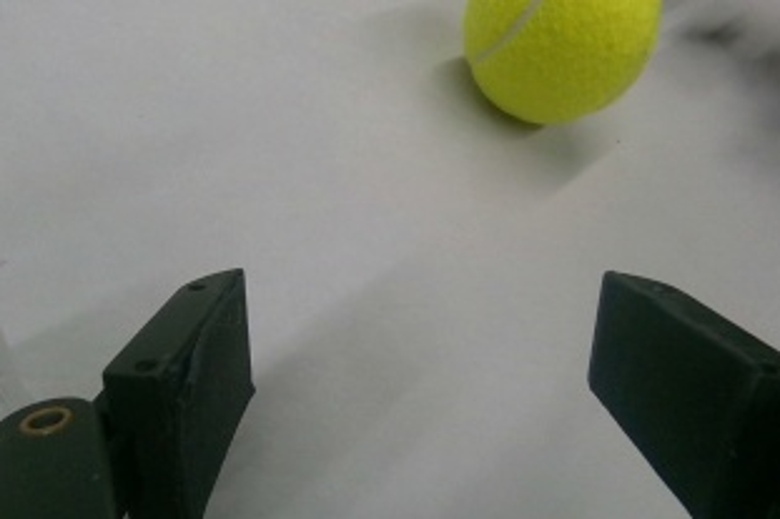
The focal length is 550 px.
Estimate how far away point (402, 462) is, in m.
0.133
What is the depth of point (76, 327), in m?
0.123
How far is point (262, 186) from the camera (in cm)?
16.0
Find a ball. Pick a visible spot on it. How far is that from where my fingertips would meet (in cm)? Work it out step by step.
Where the fingertips would meet: pixel (415, 310), depth: about 11.2 cm
Ball: pixel (565, 51), depth: about 17.2 cm
Ahead = object depth - fingertip depth = 17.2 - 11.2 = 6.0 cm
Right of the fingertips: about 5.3 cm
Down from the fingertips: about -8.1 cm
Total distance = sqrt(ahead^2 + right^2 + down^2) = sqrt(6.0^2 + 5.3^2 + (-8.1)^2) = 11.4 cm
